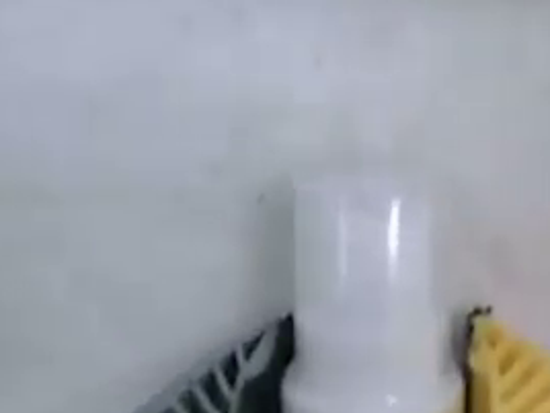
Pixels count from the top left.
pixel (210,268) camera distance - 5 in
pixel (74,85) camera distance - 5 in
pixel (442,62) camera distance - 5 in
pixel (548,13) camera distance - 5 in
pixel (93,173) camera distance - 5 in
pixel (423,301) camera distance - 4 in
